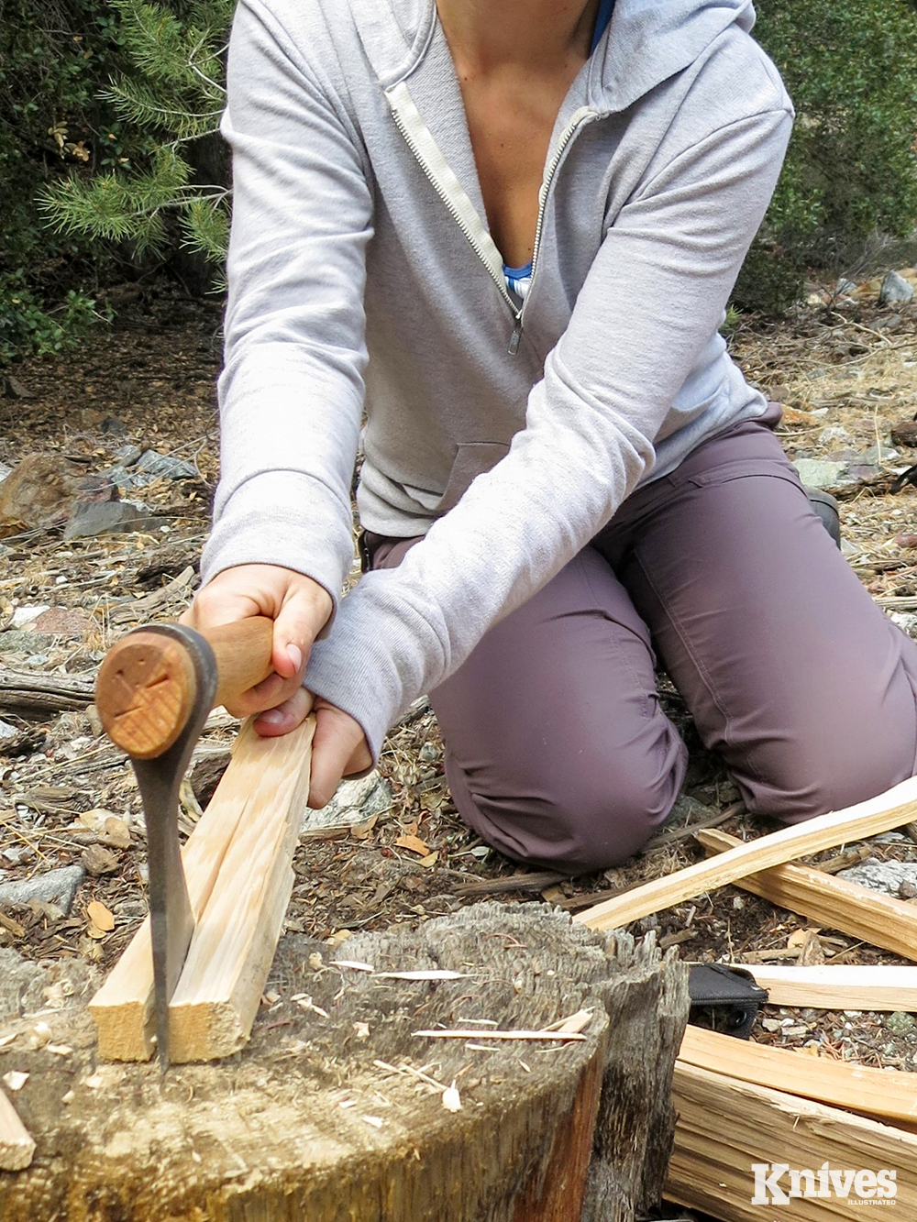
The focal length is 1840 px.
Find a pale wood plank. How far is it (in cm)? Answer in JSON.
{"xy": [200, 875], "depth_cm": 92.0}
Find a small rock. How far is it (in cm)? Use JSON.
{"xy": [109, 520], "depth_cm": 212.7}
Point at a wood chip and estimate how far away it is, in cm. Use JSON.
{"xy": [501, 1035], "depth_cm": 86.1}
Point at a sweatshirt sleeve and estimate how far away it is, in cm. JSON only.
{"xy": [565, 426], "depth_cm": 114.9}
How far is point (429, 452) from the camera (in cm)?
142.2
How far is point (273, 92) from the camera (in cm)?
121.5
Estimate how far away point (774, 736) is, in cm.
135.2
